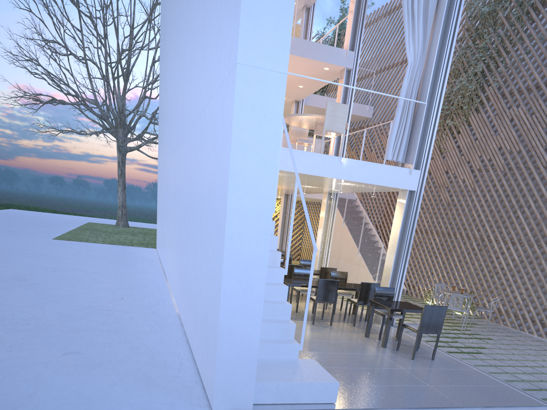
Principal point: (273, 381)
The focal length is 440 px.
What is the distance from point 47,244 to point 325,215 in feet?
16.1

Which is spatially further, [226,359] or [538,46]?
[538,46]

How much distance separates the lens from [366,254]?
6.82 meters

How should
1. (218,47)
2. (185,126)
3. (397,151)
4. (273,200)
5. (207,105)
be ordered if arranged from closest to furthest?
1. (273,200)
2. (218,47)
3. (207,105)
4. (185,126)
5. (397,151)

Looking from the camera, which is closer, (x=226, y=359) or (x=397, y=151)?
(x=226, y=359)

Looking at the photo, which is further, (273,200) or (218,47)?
(218,47)

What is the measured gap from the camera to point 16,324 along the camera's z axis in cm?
302

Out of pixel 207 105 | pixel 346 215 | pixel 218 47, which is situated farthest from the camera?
pixel 346 215

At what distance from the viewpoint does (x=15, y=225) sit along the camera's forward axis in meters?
10.2

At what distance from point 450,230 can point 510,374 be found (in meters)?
3.25

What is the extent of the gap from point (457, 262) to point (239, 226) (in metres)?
4.72

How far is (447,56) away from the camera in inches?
140

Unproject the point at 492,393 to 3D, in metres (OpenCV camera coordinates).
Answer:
(1.37, 0.08, 2.75)

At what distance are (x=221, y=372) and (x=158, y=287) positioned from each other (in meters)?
3.25

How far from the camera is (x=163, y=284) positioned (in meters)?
5.14

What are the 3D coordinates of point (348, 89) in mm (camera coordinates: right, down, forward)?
(877, -3434, 5172)

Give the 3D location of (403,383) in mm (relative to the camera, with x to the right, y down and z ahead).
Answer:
(807, 12, 2739)

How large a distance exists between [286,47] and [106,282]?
3771mm

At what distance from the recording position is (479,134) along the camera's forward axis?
5.30 meters

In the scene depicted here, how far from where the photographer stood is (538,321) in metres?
4.70

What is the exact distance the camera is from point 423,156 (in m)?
3.79

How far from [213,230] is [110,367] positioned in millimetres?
977

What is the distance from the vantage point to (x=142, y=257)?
24.1ft
